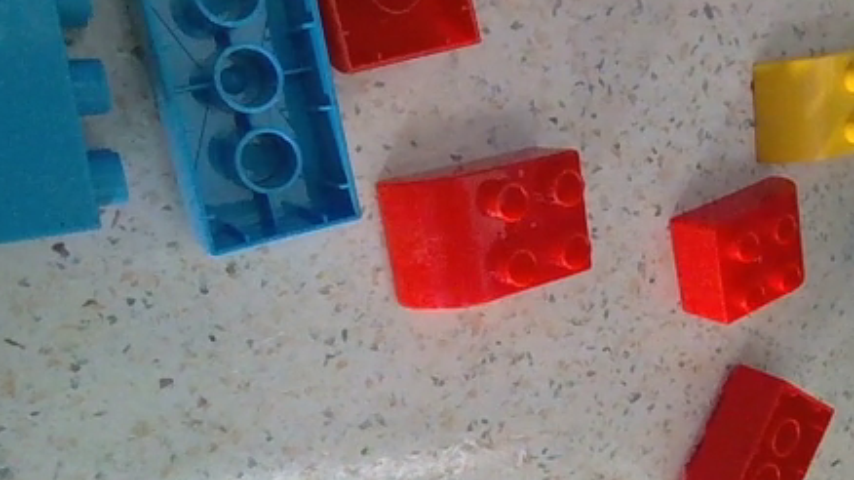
Viewing this image upside down (turned, not mirrored), which side of the red lego at column 484, row 229 is the small yellow lego at column 839, row 102 on, right or left?

left

Once the photo is flipped top to bottom, which side of the frame holds the small yellow lego at column 839, row 102, left or right?

right

